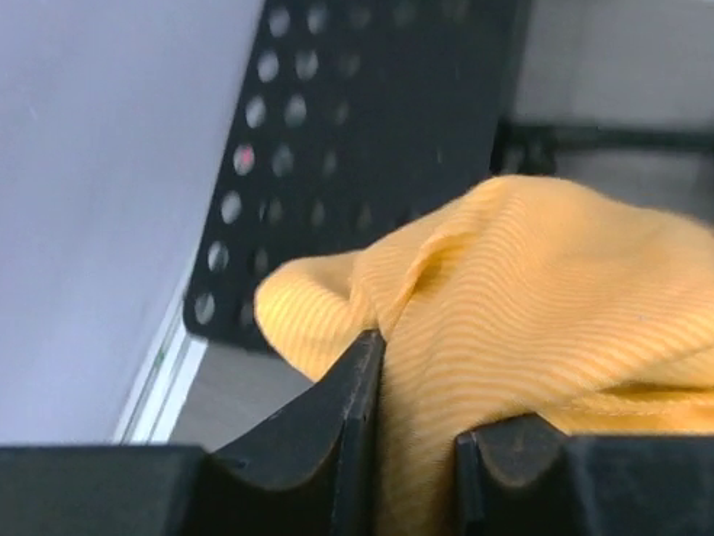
What is the depth value of the spot at pixel x=343, y=68, in inches?
=> 19.6 inches.
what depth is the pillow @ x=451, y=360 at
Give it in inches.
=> Not found.
